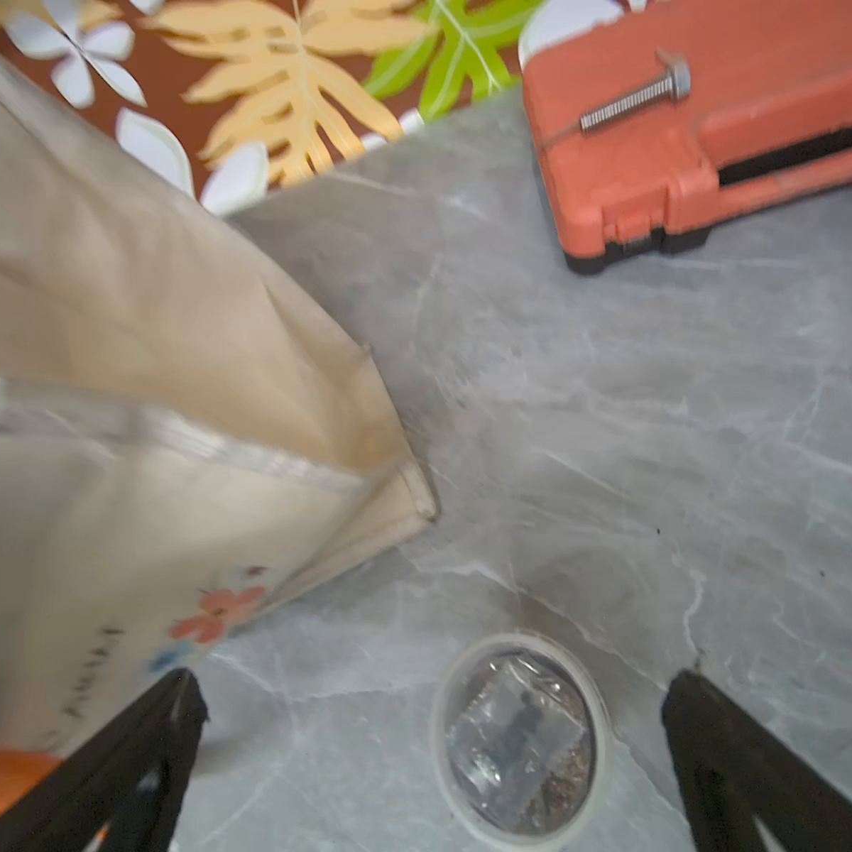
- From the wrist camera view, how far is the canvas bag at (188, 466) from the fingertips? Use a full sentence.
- The distance from the fingertips to the canvas bag at (188, 466) is 0.099 meters.
